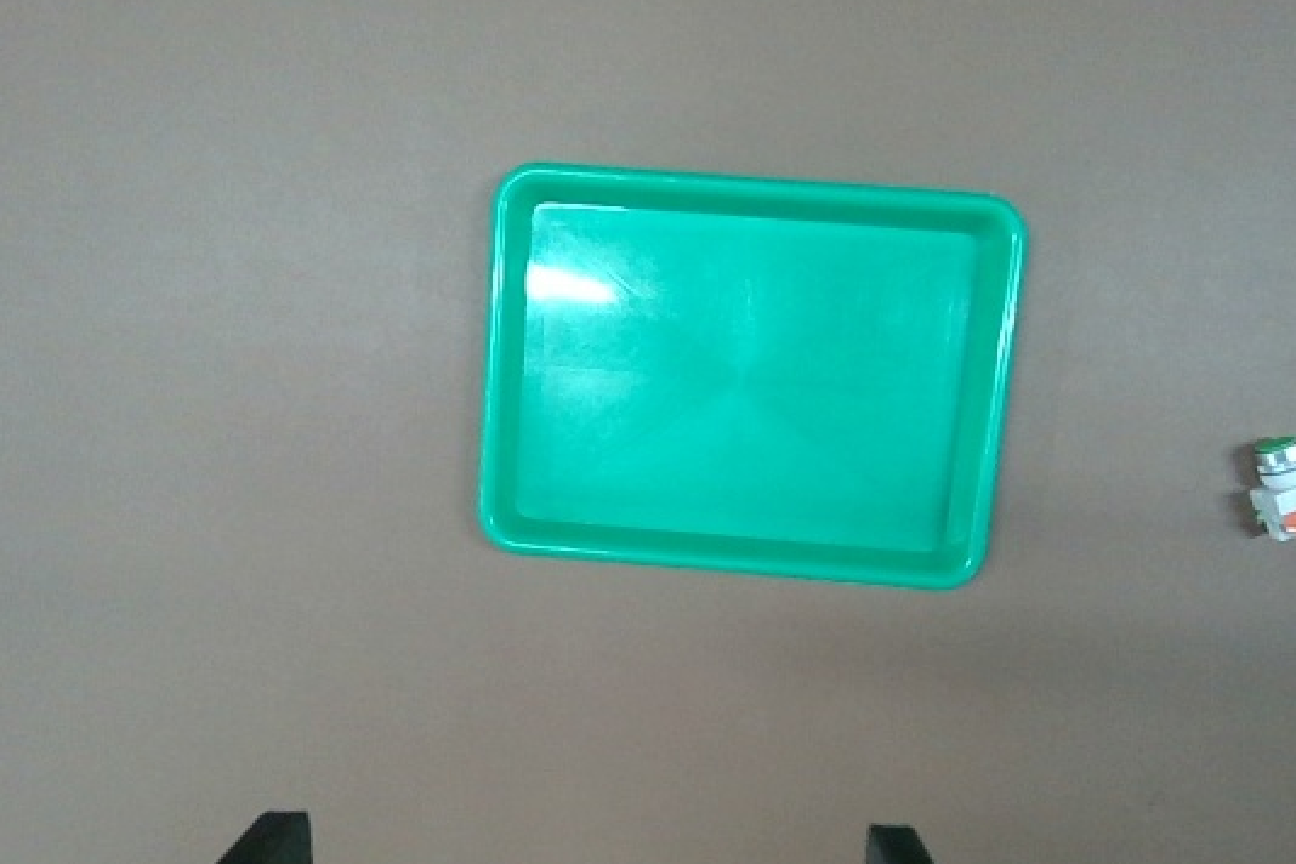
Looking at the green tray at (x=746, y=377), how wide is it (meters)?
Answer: 0.33 meters.
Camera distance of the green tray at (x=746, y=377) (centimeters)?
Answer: 63 centimeters.
